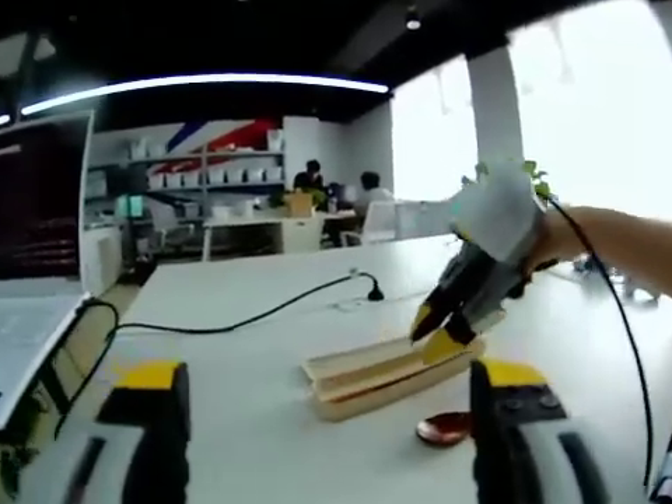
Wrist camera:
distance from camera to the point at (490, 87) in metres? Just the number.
2.40
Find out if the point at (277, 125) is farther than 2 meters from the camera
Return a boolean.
True
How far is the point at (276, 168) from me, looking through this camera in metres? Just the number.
4.98
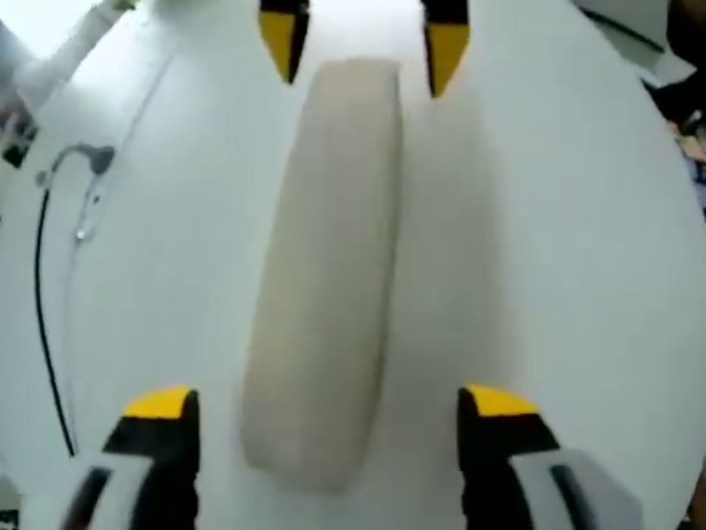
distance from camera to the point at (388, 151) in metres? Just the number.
0.14
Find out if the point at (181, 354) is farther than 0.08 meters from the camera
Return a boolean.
True
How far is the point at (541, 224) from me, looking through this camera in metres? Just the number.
0.14
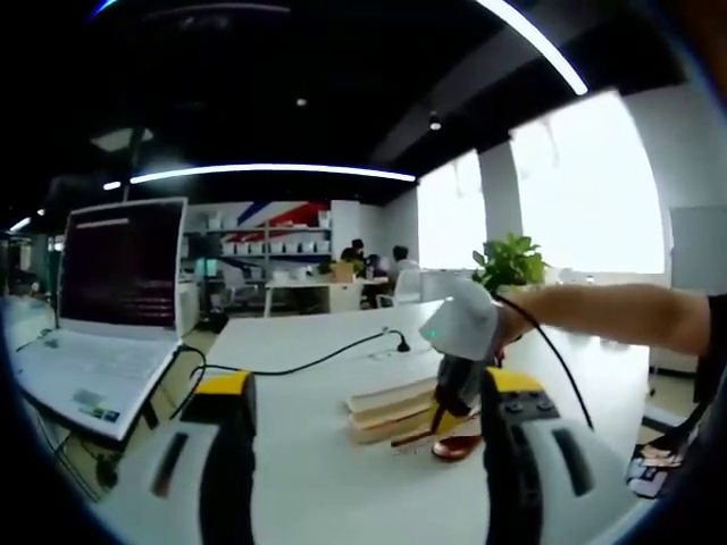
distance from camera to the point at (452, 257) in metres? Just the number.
3.72
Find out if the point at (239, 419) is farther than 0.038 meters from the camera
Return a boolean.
True
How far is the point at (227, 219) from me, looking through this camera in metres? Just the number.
4.54
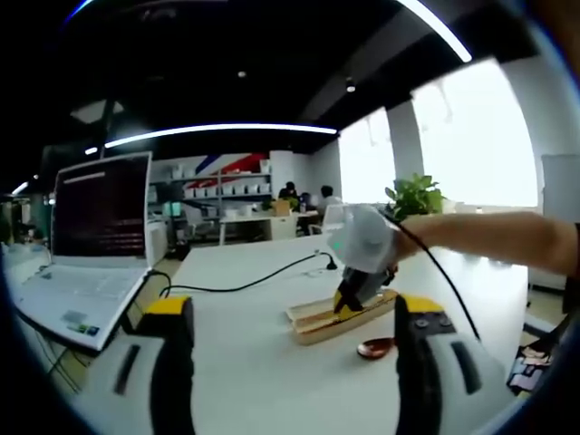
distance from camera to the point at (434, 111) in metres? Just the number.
1.87
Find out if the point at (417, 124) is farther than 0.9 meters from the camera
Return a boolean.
True
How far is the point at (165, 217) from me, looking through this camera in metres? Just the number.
3.31
